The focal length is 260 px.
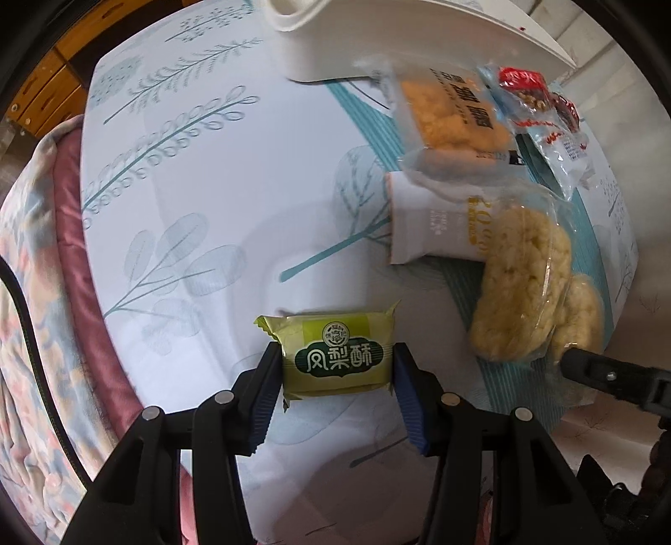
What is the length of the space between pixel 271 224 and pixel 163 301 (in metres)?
0.078

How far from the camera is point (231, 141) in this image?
138 mm

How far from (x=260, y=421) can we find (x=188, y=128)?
0.599 feet

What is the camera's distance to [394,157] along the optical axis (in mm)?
148

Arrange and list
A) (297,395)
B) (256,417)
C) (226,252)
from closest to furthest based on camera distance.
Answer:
1. (256,417)
2. (297,395)
3. (226,252)

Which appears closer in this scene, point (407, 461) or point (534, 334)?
point (534, 334)

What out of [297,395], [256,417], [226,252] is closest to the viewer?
[256,417]

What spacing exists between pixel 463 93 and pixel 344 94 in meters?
0.083

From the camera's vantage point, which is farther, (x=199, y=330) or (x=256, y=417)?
(x=199, y=330)

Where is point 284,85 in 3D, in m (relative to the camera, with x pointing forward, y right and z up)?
(0.145, -0.036, 0.145)

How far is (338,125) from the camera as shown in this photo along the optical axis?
0.478 ft

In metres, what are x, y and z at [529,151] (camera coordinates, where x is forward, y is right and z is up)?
(0.161, 0.178, 0.120)

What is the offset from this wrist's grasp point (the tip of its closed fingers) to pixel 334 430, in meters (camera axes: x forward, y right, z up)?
(0.001, 0.000, -0.049)

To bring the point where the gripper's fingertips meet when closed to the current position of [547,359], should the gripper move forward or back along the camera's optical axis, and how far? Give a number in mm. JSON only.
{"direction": "forward", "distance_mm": 20}

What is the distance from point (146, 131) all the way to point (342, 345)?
20.6cm

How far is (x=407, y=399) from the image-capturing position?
8.4 centimetres

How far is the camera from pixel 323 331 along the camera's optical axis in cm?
11.3

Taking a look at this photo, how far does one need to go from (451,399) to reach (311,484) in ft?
0.383

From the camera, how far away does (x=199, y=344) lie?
0.127 metres

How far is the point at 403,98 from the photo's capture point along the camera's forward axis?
11.4 centimetres

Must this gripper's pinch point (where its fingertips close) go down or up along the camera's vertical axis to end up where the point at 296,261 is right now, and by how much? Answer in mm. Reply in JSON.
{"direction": "up", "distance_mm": 47}

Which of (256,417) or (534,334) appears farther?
(534,334)

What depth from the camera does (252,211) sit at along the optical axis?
13.6cm

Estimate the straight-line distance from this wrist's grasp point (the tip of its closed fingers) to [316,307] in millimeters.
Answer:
25

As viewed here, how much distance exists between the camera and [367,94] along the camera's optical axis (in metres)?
0.151

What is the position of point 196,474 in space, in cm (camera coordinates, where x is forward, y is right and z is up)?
(4.1, -3.2, -4.4)
